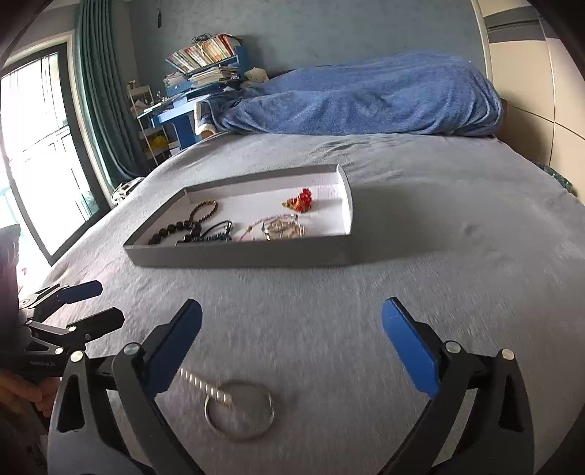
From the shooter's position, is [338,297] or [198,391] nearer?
[198,391]

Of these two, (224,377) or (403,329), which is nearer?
(403,329)

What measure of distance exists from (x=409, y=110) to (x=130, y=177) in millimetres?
2079

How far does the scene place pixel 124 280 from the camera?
247 mm

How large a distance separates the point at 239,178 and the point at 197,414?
34.7cm

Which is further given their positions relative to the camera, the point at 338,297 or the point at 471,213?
the point at 471,213

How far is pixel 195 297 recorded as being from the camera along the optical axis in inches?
8.12

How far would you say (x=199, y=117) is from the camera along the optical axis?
0.92 metres

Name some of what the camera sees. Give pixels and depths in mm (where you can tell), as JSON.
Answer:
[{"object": "red ornament", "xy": [301, 200], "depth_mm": 298}, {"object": "shallow grey tray", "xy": [238, 256], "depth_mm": 217}, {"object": "black bead bracelet", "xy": [172, 228]}, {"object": "beaded chain", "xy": [208, 388]}, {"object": "window", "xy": [36, 146]}, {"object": "blue blanket", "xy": [366, 98], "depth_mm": 718}]

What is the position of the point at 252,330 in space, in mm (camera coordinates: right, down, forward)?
(-30, 73, 169)

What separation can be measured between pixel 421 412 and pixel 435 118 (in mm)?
850

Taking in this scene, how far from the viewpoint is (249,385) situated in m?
0.13

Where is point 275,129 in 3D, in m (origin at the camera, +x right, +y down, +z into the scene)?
(-0.061, -0.475, 0.888)

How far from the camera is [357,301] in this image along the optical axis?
174 mm

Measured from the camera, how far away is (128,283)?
241 millimetres

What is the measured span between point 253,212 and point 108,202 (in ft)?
7.11

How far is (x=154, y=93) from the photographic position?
1.59m

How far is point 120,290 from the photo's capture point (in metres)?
0.23
